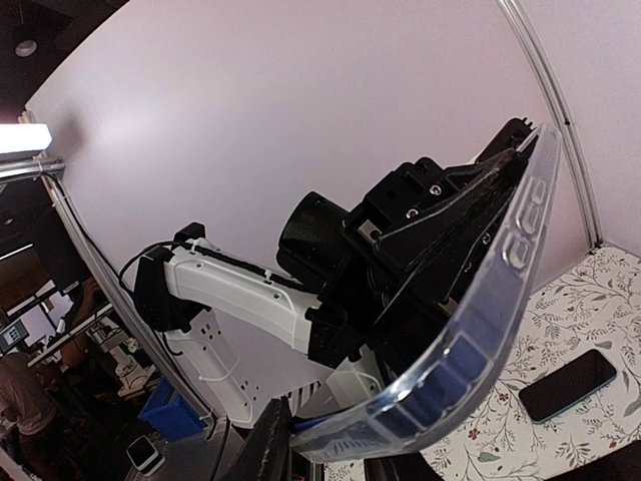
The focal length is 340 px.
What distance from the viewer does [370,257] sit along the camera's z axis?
0.198 m

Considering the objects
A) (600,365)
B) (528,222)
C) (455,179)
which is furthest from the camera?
(600,365)

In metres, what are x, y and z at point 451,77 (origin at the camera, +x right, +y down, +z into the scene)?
(0.240, -0.301, 0.557)

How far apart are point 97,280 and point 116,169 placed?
0.814ft

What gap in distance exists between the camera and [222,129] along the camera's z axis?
58.6 cm

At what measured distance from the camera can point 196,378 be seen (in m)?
0.733

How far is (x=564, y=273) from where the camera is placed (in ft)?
2.101

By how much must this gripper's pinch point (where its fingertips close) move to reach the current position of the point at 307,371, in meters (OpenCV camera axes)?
(-0.034, 0.245, 0.640)

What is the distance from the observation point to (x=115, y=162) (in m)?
0.599

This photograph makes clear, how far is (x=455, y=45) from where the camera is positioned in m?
0.540

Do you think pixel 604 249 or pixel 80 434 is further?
pixel 80 434

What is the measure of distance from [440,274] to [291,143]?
0.489 metres

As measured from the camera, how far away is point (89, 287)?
75.1 cm

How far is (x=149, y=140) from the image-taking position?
58.9cm

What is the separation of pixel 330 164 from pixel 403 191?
1.382 ft

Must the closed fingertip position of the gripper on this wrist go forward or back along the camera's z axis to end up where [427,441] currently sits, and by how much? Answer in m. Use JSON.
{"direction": "back", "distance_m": 0.052}

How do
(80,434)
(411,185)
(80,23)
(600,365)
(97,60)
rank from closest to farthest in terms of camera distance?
(411,185)
(600,365)
(97,60)
(80,23)
(80,434)

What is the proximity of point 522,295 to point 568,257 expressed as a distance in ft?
2.622

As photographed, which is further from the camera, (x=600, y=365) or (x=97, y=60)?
(x=97, y=60)

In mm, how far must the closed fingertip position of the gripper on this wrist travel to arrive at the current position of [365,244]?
117

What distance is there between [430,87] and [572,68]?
11.53 inches

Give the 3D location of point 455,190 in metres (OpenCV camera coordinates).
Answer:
(0.071, -0.026, 0.173)

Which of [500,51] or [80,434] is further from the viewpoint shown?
[80,434]

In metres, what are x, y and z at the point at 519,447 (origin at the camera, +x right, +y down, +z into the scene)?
(0.260, 0.275, 0.341)

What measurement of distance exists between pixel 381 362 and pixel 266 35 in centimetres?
56.0

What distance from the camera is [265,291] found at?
318 millimetres

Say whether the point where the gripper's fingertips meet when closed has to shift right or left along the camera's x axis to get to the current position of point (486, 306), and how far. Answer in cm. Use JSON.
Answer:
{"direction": "right", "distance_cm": 2.2}
